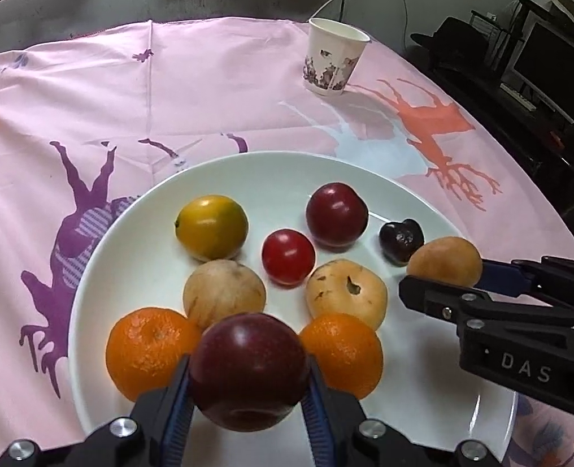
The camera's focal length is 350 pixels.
Which has the larger depth value, the spot at pixel (404, 367) or the spot at pixel (68, 377)?
(A) the spot at pixel (68, 377)
(B) the spot at pixel (404, 367)

(B)

Estimate the distance that separates the white plate at pixel (461, 424) and the dark red plum at pixel (247, 370).
(A) 4.8 cm
(B) 15.5 cm
(C) 8.6 cm

(B)

What is the distance between the camera and the white plate at pixel (461, 424)?
(A) 72.3 cm
(B) 34.4 cm
(C) 152.3 cm
(D) 16.3 cm

(D)

Guess how far the dark red plum at pixel (247, 370) is from the lens.
(A) 9.0 cm
(B) 4.0 cm
(C) 6.0 cm
(D) 13.6 cm

(A)

How far would I have to move to get from the spot at pixel (256, 405) to the spot at pixel (9, 362) in a straight line?
(A) 15.6 cm
(B) 27.1 cm
(C) 47.1 cm

(A)

Depth to the spot at pixel (9, 362), please.
(A) 6.8 cm
(B) 13.9 cm

(B)

The spot at pixel (256, 405) is how far from the camera?
(A) 4.4 cm
(B) 9.0 cm

(B)

